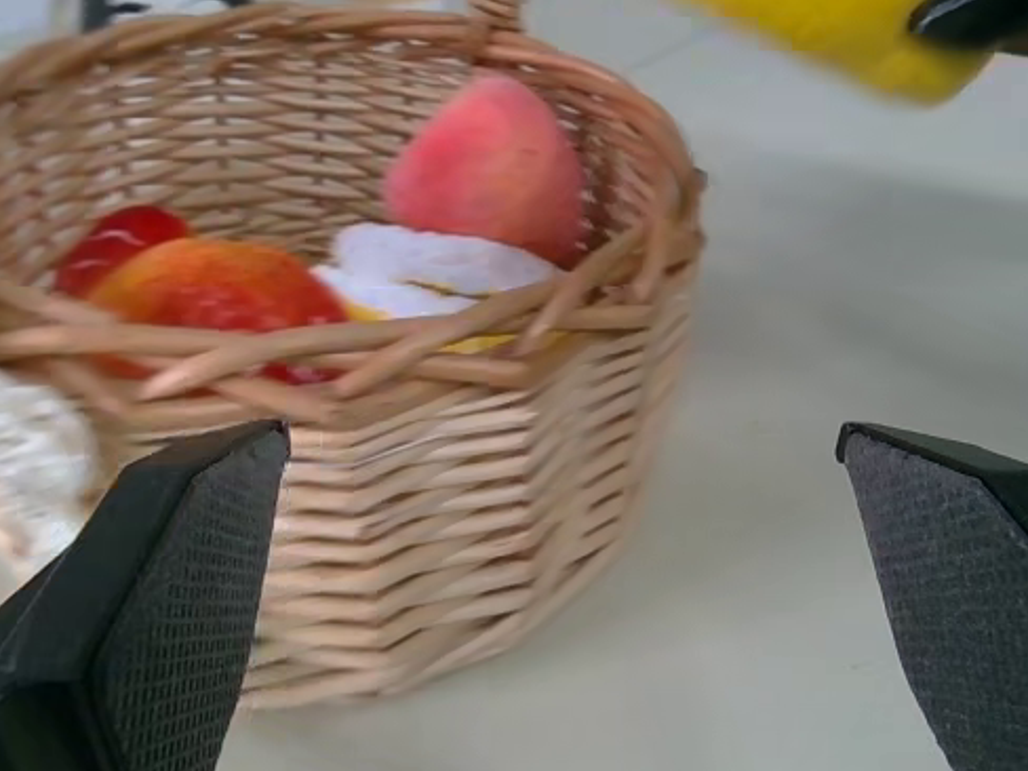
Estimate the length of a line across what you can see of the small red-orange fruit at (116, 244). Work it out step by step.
Actual size ≈ 4.1 cm
Edges: (56, 284), (165, 212)
Size in the image = √((165 − 56)² + (284 − 212)²) = 131 px
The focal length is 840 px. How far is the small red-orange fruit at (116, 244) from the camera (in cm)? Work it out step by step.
Depth = focal length × actual size / size in the image = 840 × 4.1 / 131 = 26.3 cm
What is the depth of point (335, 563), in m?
0.167
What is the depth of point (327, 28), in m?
0.271
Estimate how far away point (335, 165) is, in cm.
29.7
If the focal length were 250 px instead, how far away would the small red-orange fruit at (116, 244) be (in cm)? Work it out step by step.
Depth = focal length × actual size / size in the image = 250 × 4.1 / 131 = 7.8 cm
